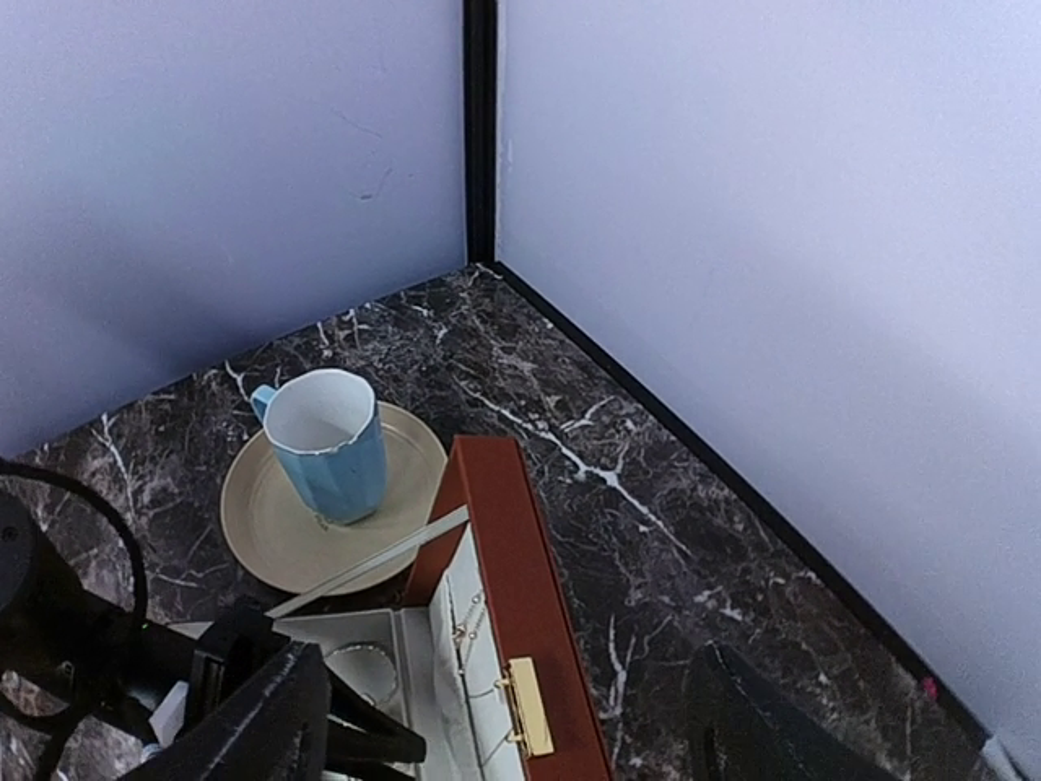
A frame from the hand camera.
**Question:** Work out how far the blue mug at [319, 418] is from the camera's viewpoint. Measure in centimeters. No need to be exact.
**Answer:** ~43 centimeters.

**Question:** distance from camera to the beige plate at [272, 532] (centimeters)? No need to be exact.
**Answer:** ~43 centimeters.

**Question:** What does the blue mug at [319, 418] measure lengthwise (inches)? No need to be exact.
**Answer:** ~5 inches.

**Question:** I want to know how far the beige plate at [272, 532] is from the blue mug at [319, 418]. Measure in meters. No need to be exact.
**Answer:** ~0.11 meters.

